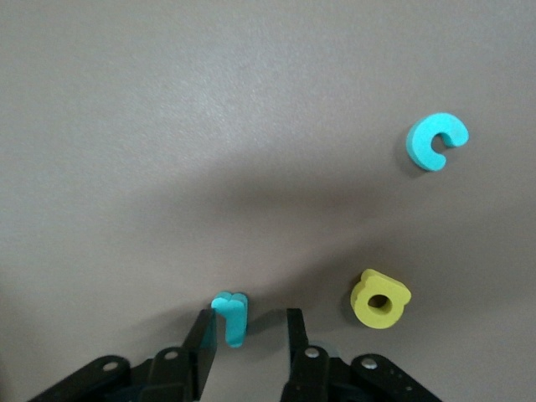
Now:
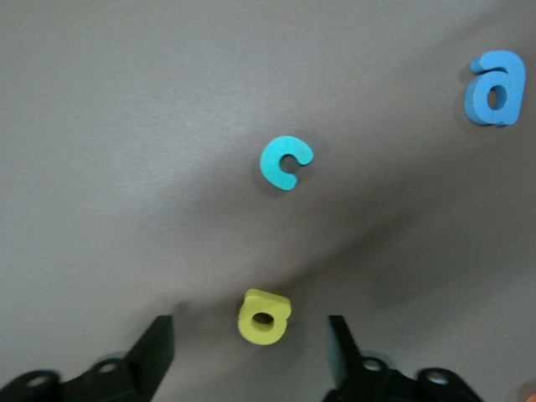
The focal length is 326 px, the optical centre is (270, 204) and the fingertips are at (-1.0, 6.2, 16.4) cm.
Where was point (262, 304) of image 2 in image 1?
[381, 286]
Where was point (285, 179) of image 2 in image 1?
[434, 159]
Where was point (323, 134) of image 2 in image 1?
[483, 116]
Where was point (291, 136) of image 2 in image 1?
[450, 114]
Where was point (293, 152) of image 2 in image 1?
[448, 131]
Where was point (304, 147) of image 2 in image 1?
[460, 128]
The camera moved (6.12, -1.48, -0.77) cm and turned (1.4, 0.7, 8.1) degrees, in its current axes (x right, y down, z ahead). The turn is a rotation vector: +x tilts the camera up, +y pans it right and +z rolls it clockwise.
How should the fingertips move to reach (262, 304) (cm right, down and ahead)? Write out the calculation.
In image 1: (381, 286)
Lens distortion: small
Without the rotation = (381, 286) rotated by (-1.4, -0.7, -8.1) degrees = (388, 278)
Disparity in x = 388 - 262 = 126 px
Pixels from centre = 388 - 270 = 118 px
Depth = (focal length × move right - pixels from centre × move ahead) / disparity = (326 × 6.12 - 118 × (-0.77)) / 126 = (1995.12 - (-90.86)) / 126 = 2085.98 / 126 = 16.6 cm
Right of the camera = (x - centre x) × depth / focal length = (262 - 270) × 16.6 / 326 = -0.4 cm
Down from the camera = (y - centre y) × depth / focal length = (304 - 204) × 16.6 / 326 = 5.1 cm
Offset = (right, down, depth) - fingertips = (-0.4, 5.1, 16.6) - (-1.0, 6.2, 16.4) = (0.6, -1.1, 0.2) cm
Between the fingers? maybe
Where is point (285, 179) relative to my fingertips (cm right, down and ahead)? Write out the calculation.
In image 1: (434, 159)
Lens distortion: small
Without the rotation = (434, 159) rotated by (-1.4, -0.7, -8.1) degrees = (421, 145)
Disparity in x = 421 - 285 = 136 px
Pixels from centre = 421 - 270 = 151 px
Depth = (focal length × move right - pixels from centre × move ahead) / disparity = (326 × 6.12 - 151 × (-0.77)) / 136 = (1995.12 - (-116.27)) / 136 = 2111.39 / 136 = 15.5 cm
Right of the camera = (x - centre x) × depth / focal length = (285 - 270) × 15.5 / 326 = 0.7 cm
Down from the camera = (y - centre y) × depth / focal length = (179 - 204) × 15.5 / 326 = -1.2 cm
Offset = (right, down, depth) - fingertips = (0.7, -1.2, 15.5) - (-1.0, 6.2, 16.4) = (1.7, -7.4, -0.9) cm
Between the fingers? no
